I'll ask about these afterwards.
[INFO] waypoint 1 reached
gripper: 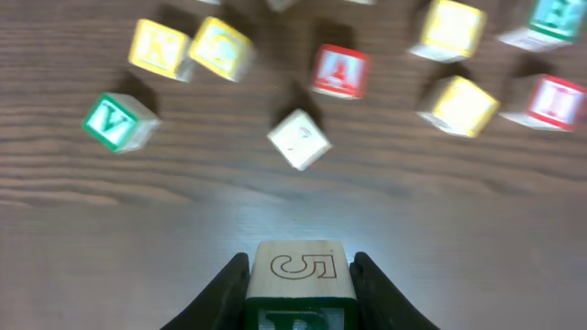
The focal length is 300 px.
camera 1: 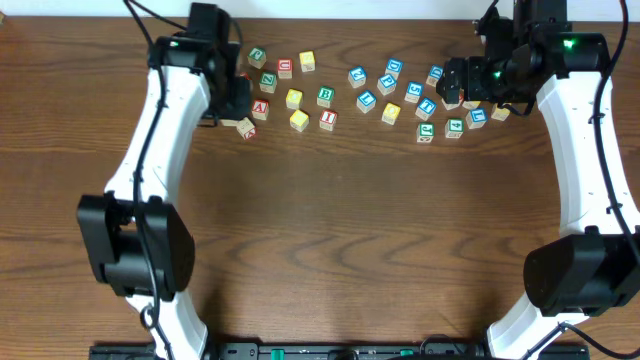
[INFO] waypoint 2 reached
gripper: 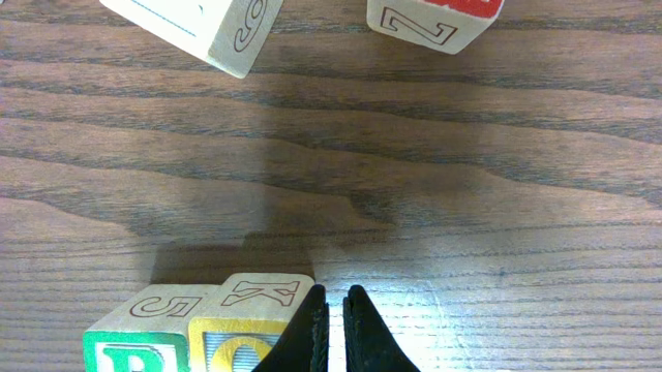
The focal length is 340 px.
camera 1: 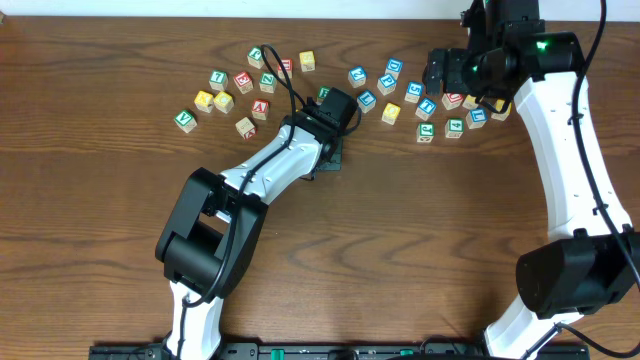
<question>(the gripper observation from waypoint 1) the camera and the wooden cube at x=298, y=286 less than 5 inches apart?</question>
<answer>Yes</answer>
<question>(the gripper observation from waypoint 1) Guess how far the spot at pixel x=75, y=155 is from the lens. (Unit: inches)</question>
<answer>9.3</answer>
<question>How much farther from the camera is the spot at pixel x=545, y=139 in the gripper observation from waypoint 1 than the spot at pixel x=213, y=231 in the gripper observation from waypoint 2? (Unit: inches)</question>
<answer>4.7</answer>
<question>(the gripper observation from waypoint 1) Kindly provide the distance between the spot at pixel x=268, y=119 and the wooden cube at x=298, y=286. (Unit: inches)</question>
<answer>6.7</answer>
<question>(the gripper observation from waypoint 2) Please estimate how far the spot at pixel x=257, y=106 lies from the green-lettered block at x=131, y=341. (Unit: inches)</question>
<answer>3.0</answer>
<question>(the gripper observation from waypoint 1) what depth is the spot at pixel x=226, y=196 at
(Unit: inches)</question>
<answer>9.6</answer>
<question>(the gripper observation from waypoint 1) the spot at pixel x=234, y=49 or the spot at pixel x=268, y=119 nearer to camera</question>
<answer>spot at pixel x=234, y=49</answer>
